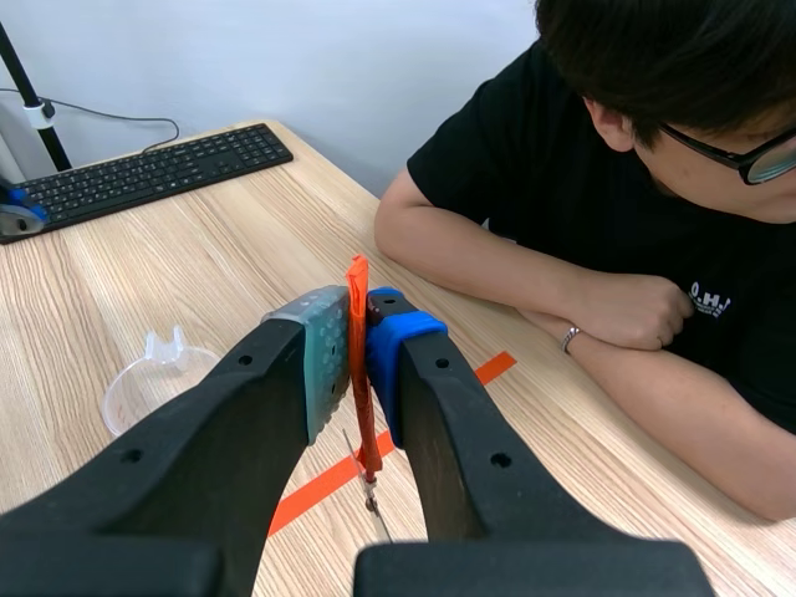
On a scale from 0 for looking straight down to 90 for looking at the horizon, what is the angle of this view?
44°.

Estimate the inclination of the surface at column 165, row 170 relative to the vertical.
86°.

